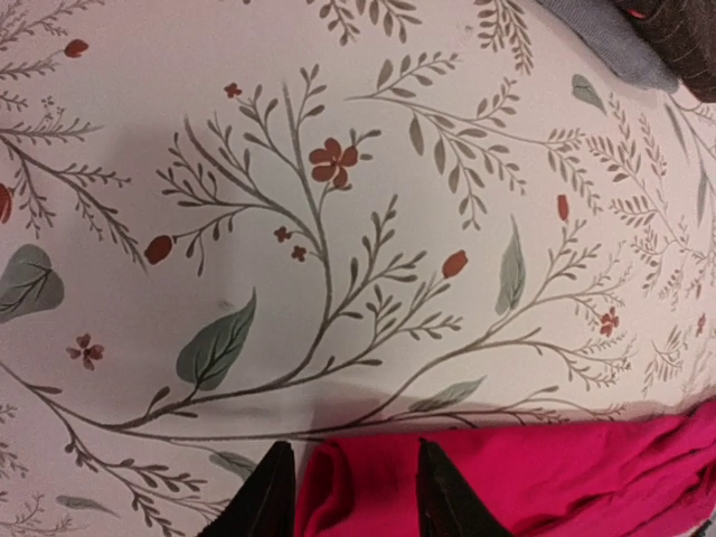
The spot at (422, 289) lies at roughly 11.2 centimeters from the camera.
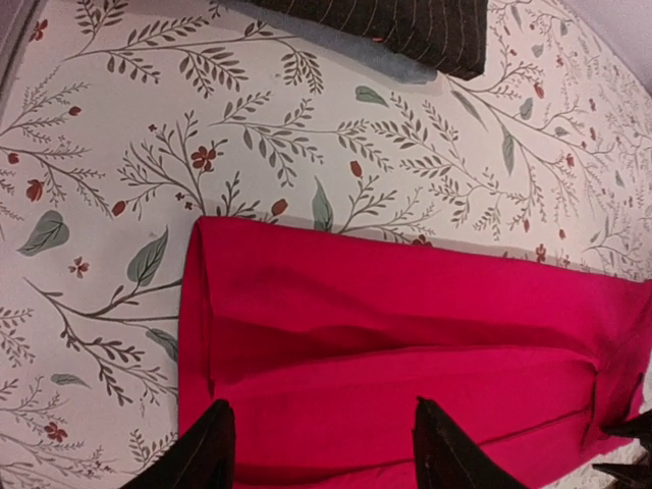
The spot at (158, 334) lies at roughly 16.2 centimeters from the camera.
